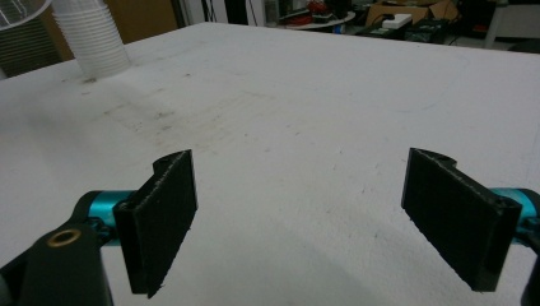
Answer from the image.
Q1. depth check: pixel [378, 180] beyond pixel [437, 66]? Yes or no?
A1. No

Q2. how far pixel [262, 281] from pixel [437, 66]
In cm, please. Reply in plain English.
A2. Between pixel [262, 281] and pixel [437, 66], the distance is 30.9 cm.

Q3. Pixel [98, 207] vs pixel [242, 58], which is nearer the lens? Reply in plain English.
A3. In the depth comparison of pixel [98, 207] and pixel [242, 58], the closer one is pixel [98, 207].

Q4. how far is pixel [261, 273] from pixel [288, 179] in real life
In cm, please. Reply in plain English.
A4. The distance separating pixel [288, 179] and pixel [261, 273] is roughly 6.9 cm.

Q5. what depth is pixel [262, 281] at
In cm, please. Reply in plain English.
A5. In this image, the depth of pixel [262, 281] is roughly 13.3 cm.

Q6. What's the depth to pixel [288, 179] (cm)? Reply in plain English.
A6. From the viewpoint of this photo, pixel [288, 179] is 18.9 cm away.

Q7. What is the distance between the camera and pixel [261, 273] (cm)? Reply in plain English.
A7. From the viewpoint of this photo, pixel [261, 273] is 13.6 cm away.

Q8. Give me the direct distance from pixel [98, 207] to pixel [378, 180]. In cm, please. Reply in plain English.
A8. From pixel [98, 207] to pixel [378, 180] it is 15.8 cm.

